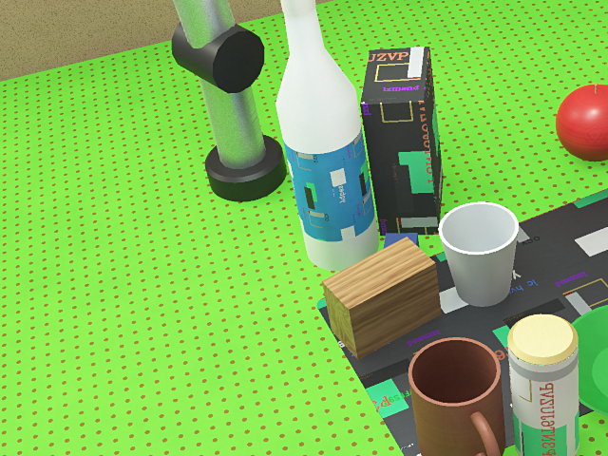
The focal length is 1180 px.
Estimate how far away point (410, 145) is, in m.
1.136
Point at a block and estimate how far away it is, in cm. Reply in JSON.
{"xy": [382, 297], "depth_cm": 106.5}
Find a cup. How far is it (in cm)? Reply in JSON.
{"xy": [480, 234], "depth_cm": 113.1}
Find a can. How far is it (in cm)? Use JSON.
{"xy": [544, 386], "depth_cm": 89.7}
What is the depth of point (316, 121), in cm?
107.0
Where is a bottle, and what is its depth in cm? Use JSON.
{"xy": [324, 147], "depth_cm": 108.9}
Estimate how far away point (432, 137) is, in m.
1.172
